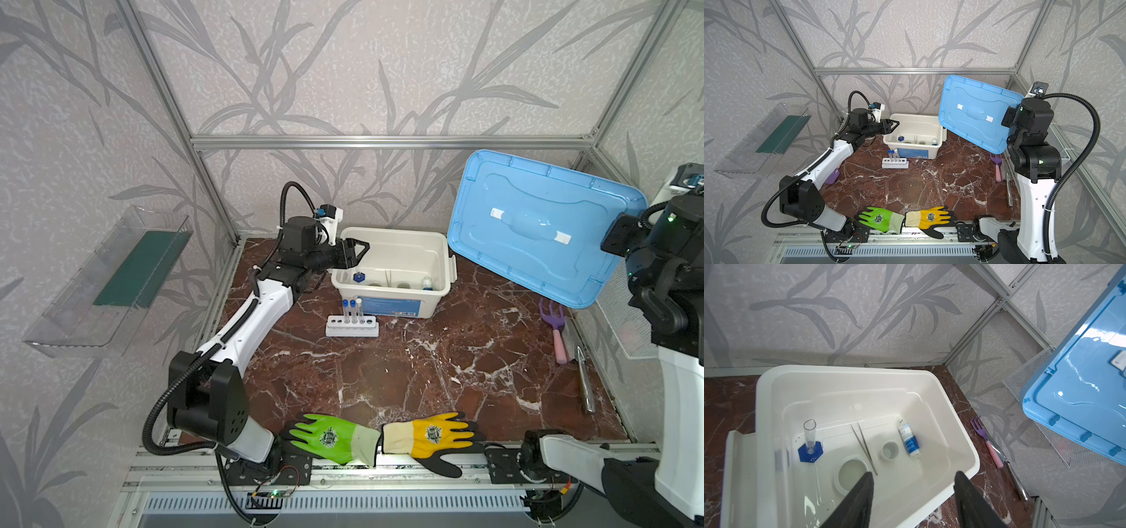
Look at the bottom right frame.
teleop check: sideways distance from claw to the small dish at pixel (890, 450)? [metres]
0.061 left
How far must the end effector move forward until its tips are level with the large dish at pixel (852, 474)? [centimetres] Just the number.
15.4
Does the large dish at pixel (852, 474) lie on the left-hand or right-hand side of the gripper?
left
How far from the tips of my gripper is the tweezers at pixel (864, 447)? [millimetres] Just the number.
310
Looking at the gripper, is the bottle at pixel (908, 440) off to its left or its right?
left
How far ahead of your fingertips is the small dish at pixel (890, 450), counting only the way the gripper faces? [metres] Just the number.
0.235
